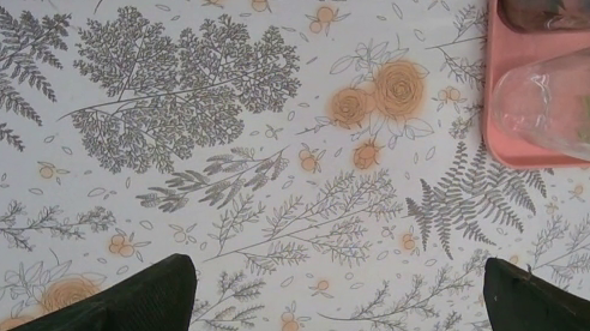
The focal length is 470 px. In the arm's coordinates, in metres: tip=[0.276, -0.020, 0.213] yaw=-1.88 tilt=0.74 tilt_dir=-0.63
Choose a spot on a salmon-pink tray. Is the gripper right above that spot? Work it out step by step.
Salmon-pink tray: at (512, 49)
Spot straight below the gripper: (262, 184)
Error right in the image ≈ 0.203 m
Error up in the image ≈ 0.102 m
Image right, in the arm's axes = (cos(yaw), sin(yaw)) = (cos(-1.88), sin(-1.88)) = (-0.304, -0.953)
Image up, in the arm's axes = (-sin(yaw), cos(yaw)) = (0.953, -0.304)
Move = error right · image right + error up · image up = 0.203 · (-0.304, -0.953) + 0.102 · (0.953, -0.304) = (0.035, -0.224) m
Goal = tip + move = (0.276, -0.020) + (0.035, -0.224) = (0.311, -0.244) m
Distance to move = √(0.035² + (-0.224)²) = 0.227 m
Lined up (within 0.02 m)? 0.227 ≥ 0.02, so no
